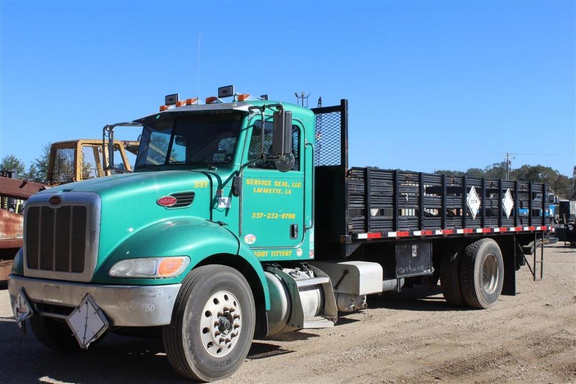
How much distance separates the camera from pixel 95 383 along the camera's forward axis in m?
5.38

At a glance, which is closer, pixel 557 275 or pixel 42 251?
pixel 42 251

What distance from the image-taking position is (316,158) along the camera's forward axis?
26.1ft

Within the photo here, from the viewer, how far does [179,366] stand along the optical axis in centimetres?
516

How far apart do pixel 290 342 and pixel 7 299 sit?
600 centimetres

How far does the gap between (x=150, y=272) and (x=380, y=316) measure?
5094mm

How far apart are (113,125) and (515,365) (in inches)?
212

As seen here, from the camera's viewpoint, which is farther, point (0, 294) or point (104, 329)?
point (0, 294)

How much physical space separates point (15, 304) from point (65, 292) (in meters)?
0.85

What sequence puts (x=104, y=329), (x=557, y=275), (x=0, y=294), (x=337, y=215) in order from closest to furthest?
1. (x=104, y=329)
2. (x=337, y=215)
3. (x=0, y=294)
4. (x=557, y=275)

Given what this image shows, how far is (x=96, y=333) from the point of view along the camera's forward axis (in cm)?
496

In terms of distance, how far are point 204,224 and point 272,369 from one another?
165 cm

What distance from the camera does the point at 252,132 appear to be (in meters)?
6.48

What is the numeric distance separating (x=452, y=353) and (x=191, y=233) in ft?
11.3

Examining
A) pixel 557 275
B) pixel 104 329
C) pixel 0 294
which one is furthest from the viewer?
pixel 557 275

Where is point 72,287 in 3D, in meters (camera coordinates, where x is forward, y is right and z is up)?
(5.15, -1.91, -0.85)

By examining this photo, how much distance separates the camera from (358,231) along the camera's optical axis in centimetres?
784

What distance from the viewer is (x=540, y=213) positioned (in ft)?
41.1

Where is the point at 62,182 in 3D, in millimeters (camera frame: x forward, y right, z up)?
(13414, -5210, 220)

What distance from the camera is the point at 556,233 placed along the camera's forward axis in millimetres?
31172

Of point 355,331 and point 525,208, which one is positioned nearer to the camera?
point 355,331

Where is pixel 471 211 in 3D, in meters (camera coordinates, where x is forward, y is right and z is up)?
(10.16, 3.21, -0.34)

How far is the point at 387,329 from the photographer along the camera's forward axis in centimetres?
816
